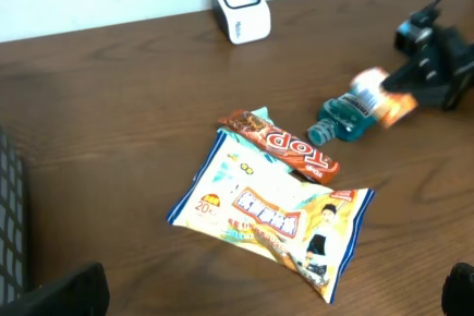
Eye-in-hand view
| fingertips to the packet at [397, 106] along approach axis | 35.3cm |
| lateral correction for the packet at [397, 106] | right |
